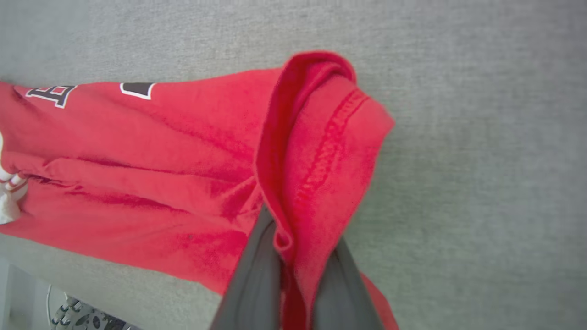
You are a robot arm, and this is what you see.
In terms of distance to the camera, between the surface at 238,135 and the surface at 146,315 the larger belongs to the surface at 146,315.
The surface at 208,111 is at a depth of 5.5 inches.
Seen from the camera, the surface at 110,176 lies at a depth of 6.3 inches.
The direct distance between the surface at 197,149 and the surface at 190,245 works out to 2.5 inches.
